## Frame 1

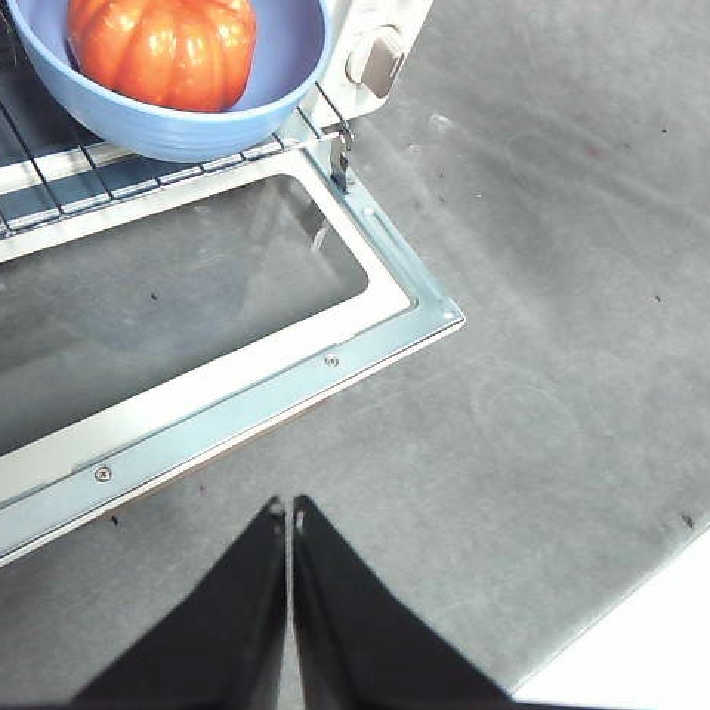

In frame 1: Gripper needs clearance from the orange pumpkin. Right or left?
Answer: right
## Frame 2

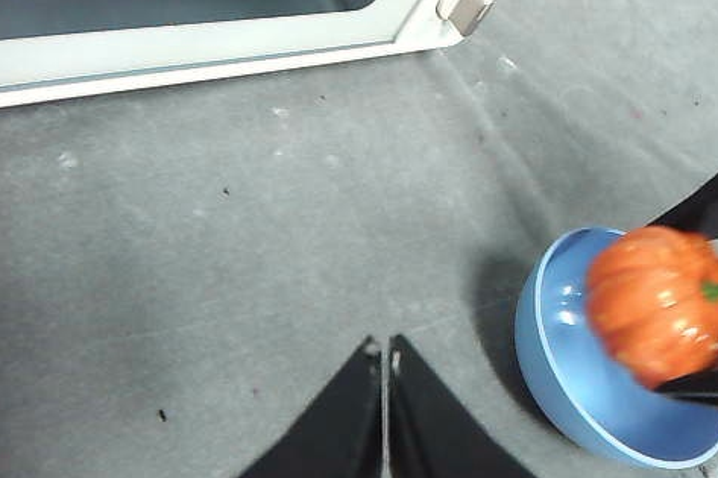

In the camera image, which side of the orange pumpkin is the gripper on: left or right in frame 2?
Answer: left
